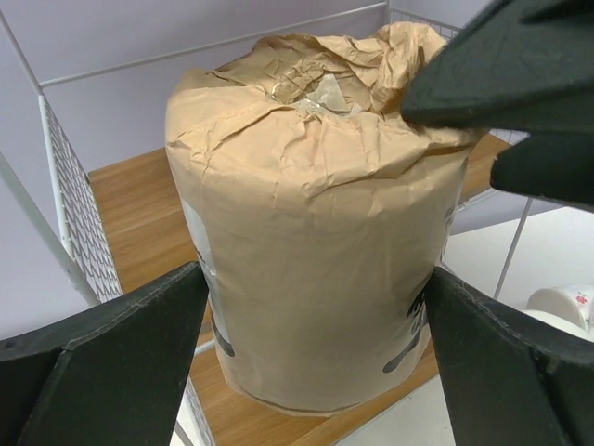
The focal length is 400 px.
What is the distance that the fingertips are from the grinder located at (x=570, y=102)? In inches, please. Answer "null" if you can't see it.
null
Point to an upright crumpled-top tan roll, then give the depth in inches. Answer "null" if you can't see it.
(x=308, y=186), 3.8 in
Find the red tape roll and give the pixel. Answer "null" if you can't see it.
null
